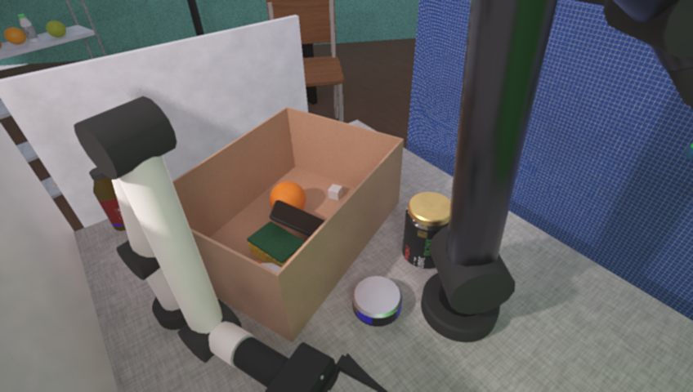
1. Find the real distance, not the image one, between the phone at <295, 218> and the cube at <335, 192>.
5.8 inches.
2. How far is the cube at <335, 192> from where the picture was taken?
34.4 inches.
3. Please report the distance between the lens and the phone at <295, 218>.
29.9 inches.
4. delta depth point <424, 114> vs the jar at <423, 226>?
24.7 inches.
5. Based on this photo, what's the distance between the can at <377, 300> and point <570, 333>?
12.4 inches.
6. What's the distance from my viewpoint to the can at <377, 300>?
25.0 inches.
